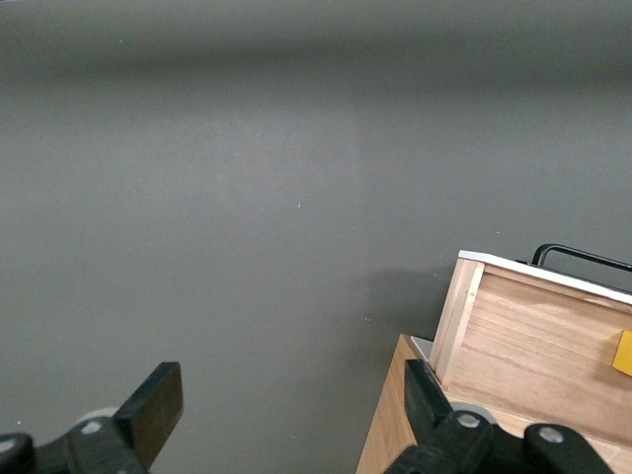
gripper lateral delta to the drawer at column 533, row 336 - right: 27.0 cm
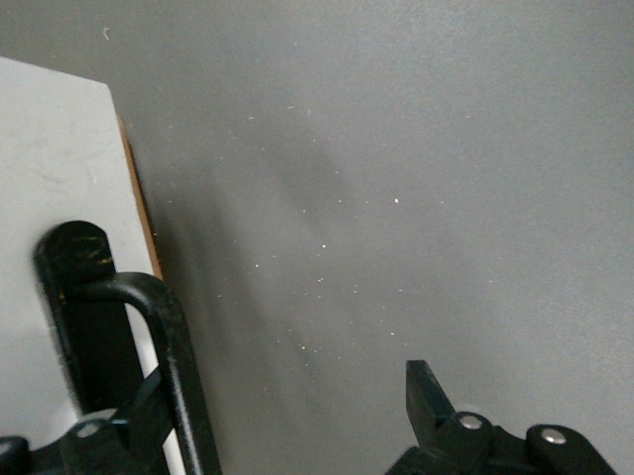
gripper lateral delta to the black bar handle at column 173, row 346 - left: 4.1 cm
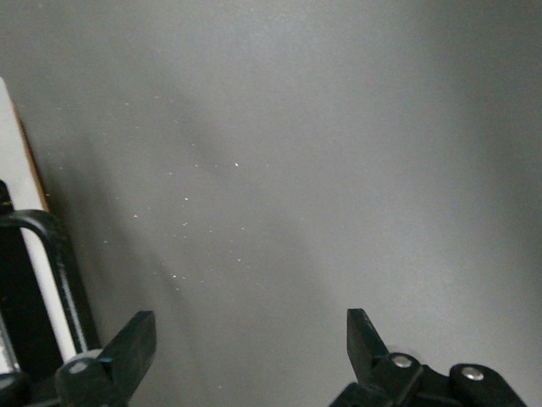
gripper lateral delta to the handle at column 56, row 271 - left: 11.9 cm
